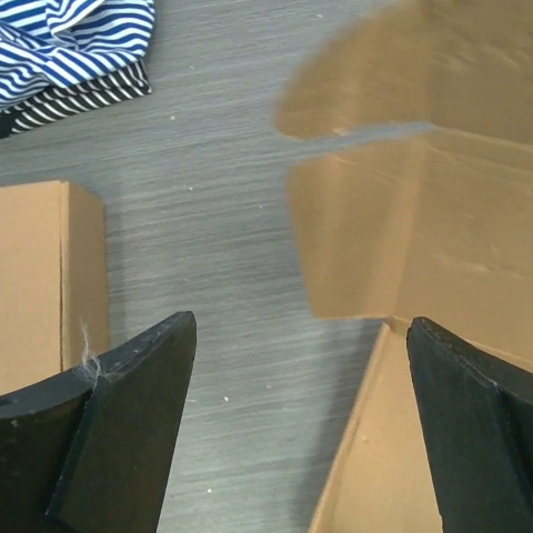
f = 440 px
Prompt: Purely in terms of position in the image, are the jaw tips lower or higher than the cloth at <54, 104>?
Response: Lower.

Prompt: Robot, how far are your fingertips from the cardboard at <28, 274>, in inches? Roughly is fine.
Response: 10 inches.

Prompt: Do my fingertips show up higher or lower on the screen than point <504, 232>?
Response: Lower.

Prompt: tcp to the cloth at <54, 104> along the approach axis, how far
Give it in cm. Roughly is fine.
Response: 28 centimetres.

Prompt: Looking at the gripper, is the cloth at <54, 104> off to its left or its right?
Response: Left.

